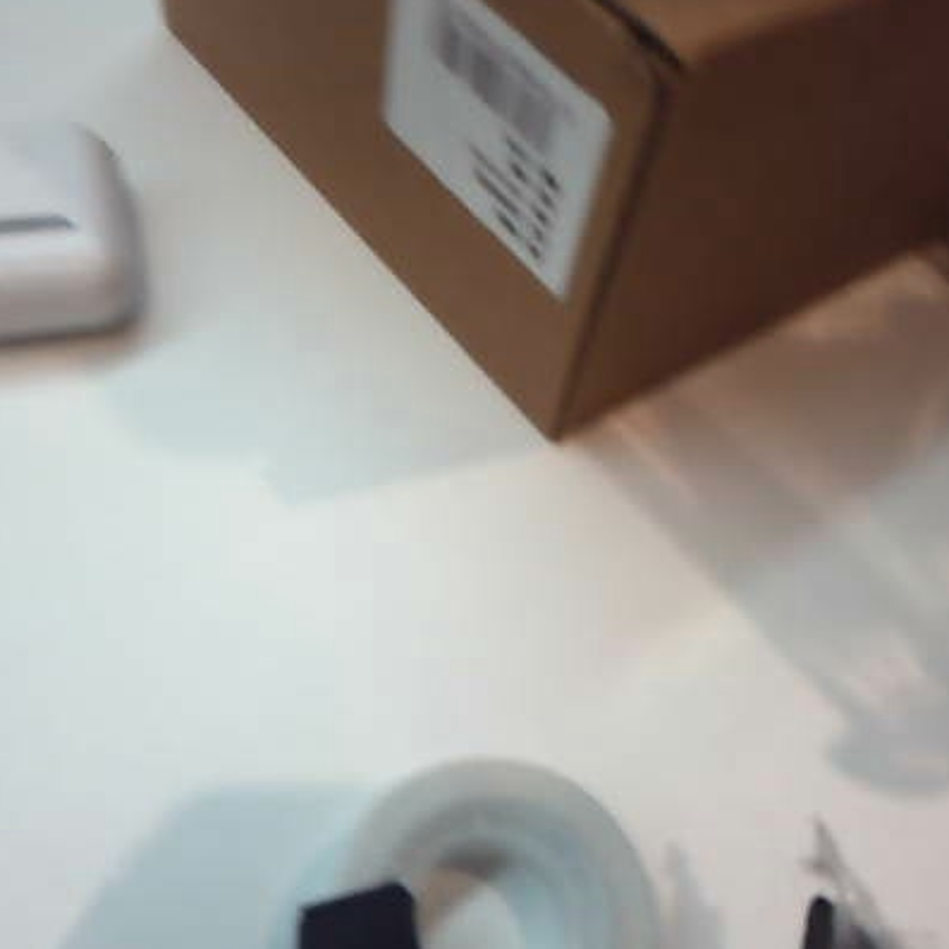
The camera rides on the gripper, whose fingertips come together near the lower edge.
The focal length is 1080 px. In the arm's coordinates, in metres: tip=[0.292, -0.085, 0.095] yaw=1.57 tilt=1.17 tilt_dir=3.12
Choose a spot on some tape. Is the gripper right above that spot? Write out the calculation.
Tape: at (486, 943)
Spot straight below the gripper: below the image
Gap right in the image ≈ 0.017 m
Gap up in the image ≈ 0.022 m
Image right, in the arm's axes = (cos(yaw), sin(yaw)) = (cos(1.57), sin(1.57)) = (0.001, 1.000)
Image up, in the arm's axes = (-sin(yaw), cos(yaw)) = (-1.000, 0.001)
Move = gap right × image right + gap up × image up = 0.017 × (0.001, 1.000) + 0.022 × (-1.000, 0.001) = (-0.022, 0.017) m
Goal = tip + move = (0.292, -0.085) + (-0.022, 0.017) = (0.270, -0.068) m
Length of the move = √((-0.022)² + 0.017²) = 0.028 m
Lined up (within 0.02 m)? 0.028 ≥ 0.02, so no
